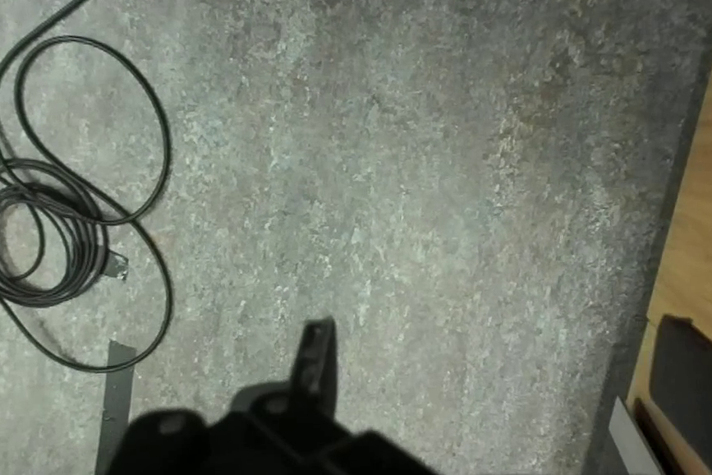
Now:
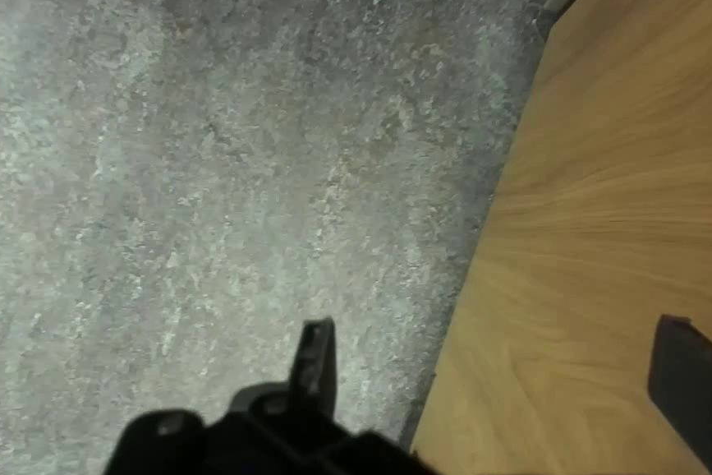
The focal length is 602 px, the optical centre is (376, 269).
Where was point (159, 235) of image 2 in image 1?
[340, 214]
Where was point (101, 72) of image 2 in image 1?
[261, 64]
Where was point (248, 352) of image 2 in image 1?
[441, 314]
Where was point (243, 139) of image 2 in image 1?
[407, 106]
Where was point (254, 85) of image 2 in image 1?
[411, 48]
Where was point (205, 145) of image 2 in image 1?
[371, 119]
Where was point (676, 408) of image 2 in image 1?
on the gripper
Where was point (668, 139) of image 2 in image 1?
out of view
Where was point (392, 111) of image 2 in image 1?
[561, 48]
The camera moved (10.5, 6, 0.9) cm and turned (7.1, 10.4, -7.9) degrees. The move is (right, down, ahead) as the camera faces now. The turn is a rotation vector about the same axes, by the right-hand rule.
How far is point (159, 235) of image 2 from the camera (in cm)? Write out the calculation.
Same point in image 1: (340, 214)
Lens distortion: small
Without the rotation = (340, 214) rotated by (-7.1, -10.4, 7.9) degrees = (231, 276)
Shift in x = 231 - 159 = 72 px
Pixels from centre = 231 - 376 = -145 px
Depth = (focal length * move right - pixels from centre * move ahead) / shift = (602 * 10.5 - (-145) * 0.9) / 72 = (6321 - (-130.5)) / 72 = 6451.5 / 72 = 89.6 cm
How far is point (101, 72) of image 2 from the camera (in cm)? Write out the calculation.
Same point in image 1: (261, 64)
Lens distortion: small
Without the rotation = (261, 64) rotated by (-7.1, -10.4, 7.9) degrees = (174, 115)
Shift in x = 174 - 101 = 73 px
Pixels from centre = 174 - 376 = -202 px
Depth = (focal length * move right - pixels from centre * move ahead) / shift = (602 * 10.5 - (-202) * 0.9) / 73 = (6321 - (-181.8)) / 73 = 6502.8 / 73 = 89.1 cm
